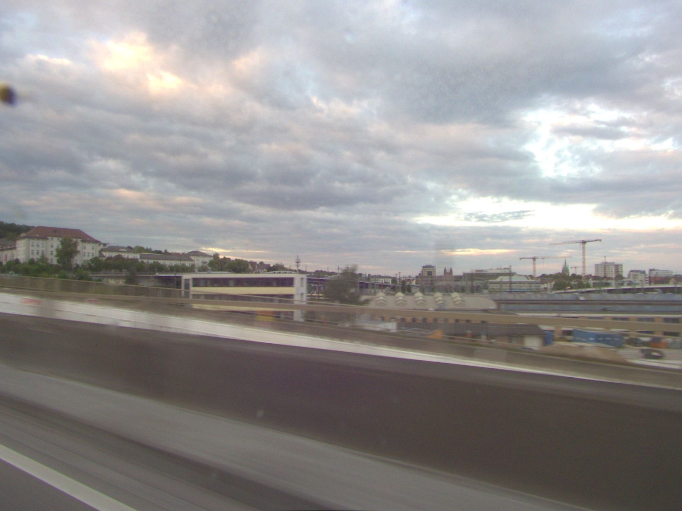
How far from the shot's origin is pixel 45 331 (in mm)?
5323

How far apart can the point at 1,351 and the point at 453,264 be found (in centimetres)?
1246

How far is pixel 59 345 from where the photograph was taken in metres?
5.06

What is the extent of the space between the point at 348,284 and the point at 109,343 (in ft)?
196

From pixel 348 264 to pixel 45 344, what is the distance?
62.3 metres

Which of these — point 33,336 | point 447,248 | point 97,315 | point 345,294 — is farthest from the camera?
point 345,294

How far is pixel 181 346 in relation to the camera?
1448 centimetres

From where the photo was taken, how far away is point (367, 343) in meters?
15.6

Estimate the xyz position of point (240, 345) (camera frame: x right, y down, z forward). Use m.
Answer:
(-3.11, 2.66, 12.78)

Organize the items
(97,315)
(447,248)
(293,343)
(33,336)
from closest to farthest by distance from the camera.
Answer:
(33,336) < (293,343) < (447,248) < (97,315)

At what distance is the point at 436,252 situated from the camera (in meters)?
15.0

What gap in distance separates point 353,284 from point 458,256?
51.5m

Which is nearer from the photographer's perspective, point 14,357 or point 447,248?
point 14,357

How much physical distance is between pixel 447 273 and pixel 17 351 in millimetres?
12312

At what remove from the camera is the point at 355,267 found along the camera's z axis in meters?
67.0

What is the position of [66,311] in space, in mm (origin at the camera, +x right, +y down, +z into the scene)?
(-11556, 2264, 17133)

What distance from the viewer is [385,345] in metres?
15.4

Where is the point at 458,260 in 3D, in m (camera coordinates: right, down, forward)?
(4.11, 0.17, 14.75)

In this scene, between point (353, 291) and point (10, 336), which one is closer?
point (10, 336)

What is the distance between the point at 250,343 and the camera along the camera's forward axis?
1257 cm

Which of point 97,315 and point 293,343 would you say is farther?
point 97,315

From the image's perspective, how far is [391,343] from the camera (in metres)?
15.4

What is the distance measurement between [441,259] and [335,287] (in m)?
50.4
